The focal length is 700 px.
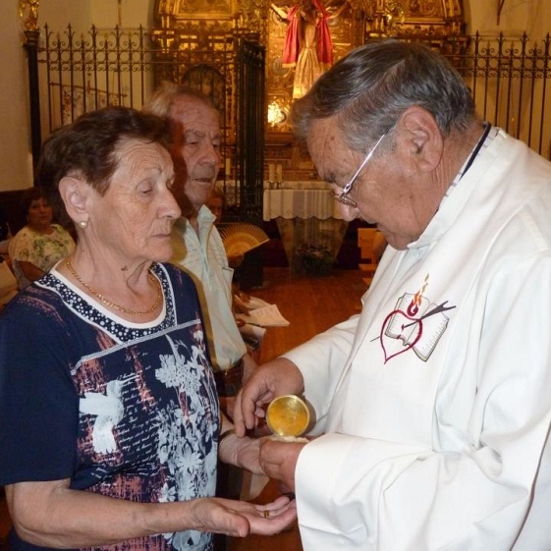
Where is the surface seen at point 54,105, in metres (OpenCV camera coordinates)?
(-3.19, -2.45, 10.11)

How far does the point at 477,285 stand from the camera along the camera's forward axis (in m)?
1.39

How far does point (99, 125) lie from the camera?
1.74 meters

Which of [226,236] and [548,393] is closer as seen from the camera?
[548,393]

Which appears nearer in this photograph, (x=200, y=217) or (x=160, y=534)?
(x=160, y=534)

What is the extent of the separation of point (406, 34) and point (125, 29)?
185 inches

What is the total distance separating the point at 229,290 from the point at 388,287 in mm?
1295

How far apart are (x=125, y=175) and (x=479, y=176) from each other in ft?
2.80

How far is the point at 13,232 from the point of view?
25.7 ft

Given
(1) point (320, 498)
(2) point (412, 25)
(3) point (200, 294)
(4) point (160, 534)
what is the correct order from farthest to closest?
(2) point (412, 25)
(3) point (200, 294)
(4) point (160, 534)
(1) point (320, 498)

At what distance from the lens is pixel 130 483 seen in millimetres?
1667

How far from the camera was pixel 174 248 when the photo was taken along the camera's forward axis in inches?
108

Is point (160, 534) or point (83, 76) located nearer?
point (160, 534)

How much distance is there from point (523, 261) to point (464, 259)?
17cm

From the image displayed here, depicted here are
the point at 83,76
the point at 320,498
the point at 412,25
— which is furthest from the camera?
the point at 412,25

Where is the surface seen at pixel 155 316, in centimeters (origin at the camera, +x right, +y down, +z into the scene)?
(-31, 11, 184)

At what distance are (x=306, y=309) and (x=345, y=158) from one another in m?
6.66

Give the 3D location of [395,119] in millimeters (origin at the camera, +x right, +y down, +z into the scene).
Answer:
(252, -329, 1469)

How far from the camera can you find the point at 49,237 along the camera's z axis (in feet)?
17.5

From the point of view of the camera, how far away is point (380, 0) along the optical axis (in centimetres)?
1173

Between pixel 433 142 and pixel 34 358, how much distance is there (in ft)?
3.21

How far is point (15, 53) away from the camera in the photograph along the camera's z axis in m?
8.70

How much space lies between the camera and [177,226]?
9.05 feet
